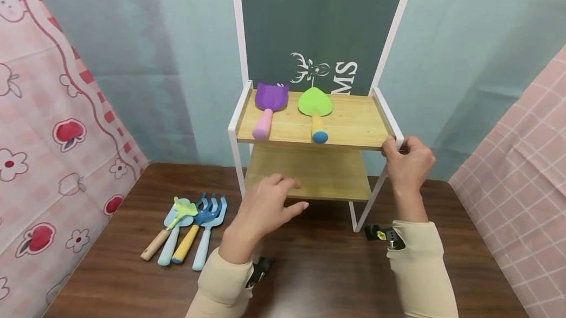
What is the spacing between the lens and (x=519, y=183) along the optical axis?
1.894 feet

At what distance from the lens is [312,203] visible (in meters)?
0.702

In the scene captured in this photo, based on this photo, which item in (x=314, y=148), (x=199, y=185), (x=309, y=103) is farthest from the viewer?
(x=199, y=185)

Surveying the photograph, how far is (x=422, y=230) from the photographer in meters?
0.364

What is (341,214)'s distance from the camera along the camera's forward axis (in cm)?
70.6

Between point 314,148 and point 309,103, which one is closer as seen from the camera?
point 309,103

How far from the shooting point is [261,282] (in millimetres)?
564

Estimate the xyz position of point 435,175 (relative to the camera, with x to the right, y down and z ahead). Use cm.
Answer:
(50.8, 5.9, 82.1)

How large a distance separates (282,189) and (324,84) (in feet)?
1.149

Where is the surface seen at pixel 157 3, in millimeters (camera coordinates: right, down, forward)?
(-235, -325, 474)

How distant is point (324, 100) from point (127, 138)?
1.887 ft

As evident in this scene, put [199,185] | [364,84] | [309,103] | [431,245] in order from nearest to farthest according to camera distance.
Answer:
1. [431,245]
2. [309,103]
3. [364,84]
4. [199,185]

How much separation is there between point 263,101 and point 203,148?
1.151 ft

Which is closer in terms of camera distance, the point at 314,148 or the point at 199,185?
the point at 314,148

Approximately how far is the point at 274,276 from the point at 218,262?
280 mm

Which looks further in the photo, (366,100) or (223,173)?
(223,173)

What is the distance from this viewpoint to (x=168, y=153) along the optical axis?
0.811 metres

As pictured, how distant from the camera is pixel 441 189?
797 millimetres

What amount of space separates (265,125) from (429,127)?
515 millimetres

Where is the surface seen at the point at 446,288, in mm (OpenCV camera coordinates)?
(232, 203, 348)

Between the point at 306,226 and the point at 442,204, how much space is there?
1.388 ft

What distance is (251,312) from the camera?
52.6cm

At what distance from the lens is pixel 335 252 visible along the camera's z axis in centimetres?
61.3
